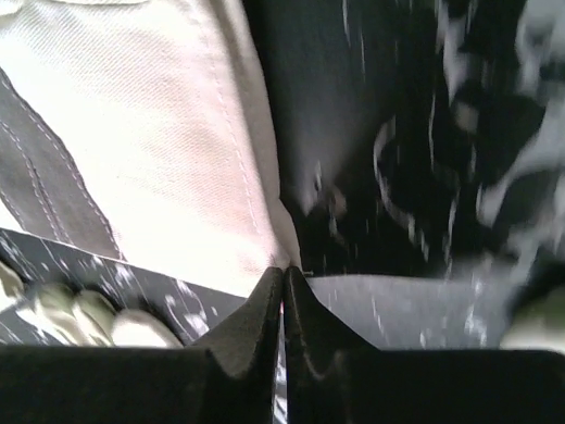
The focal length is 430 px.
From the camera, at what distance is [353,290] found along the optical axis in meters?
0.143

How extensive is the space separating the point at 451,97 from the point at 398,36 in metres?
0.017

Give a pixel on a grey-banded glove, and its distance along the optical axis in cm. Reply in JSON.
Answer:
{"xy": [161, 117], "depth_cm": 13.4}

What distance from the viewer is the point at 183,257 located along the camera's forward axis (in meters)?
0.175

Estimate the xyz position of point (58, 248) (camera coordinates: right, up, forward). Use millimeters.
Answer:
(-126, -21, 241)

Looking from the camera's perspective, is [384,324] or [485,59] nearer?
[485,59]

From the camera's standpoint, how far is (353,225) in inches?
4.97

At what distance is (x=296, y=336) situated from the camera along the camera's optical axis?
0.084m

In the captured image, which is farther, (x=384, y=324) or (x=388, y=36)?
(x=384, y=324)

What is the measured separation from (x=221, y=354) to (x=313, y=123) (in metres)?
0.065

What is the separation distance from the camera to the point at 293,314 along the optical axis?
0.099 meters

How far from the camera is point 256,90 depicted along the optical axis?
0.112 meters

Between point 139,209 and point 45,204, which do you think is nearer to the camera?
point 139,209

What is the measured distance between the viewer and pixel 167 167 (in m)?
0.145

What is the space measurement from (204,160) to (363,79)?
58 mm

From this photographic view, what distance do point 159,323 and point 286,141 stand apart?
14.8 cm

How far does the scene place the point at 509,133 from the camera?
0.090 m

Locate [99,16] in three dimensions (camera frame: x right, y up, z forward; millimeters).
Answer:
(-52, 55, 122)
